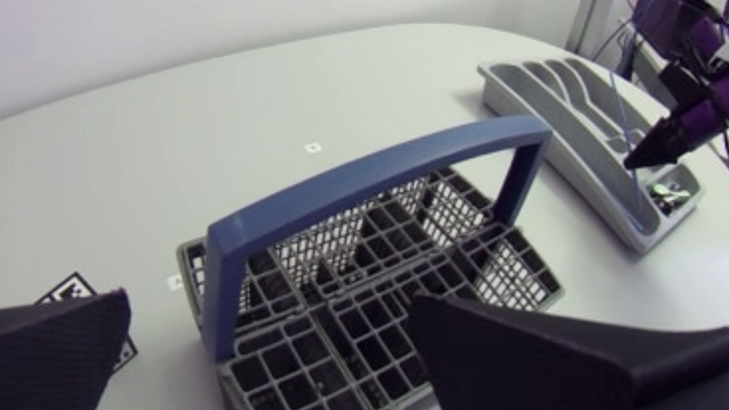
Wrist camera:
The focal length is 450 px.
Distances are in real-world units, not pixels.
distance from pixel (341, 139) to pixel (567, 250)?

305 mm

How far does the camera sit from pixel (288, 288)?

252 mm

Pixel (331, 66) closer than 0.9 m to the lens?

yep

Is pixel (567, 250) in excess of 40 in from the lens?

nope

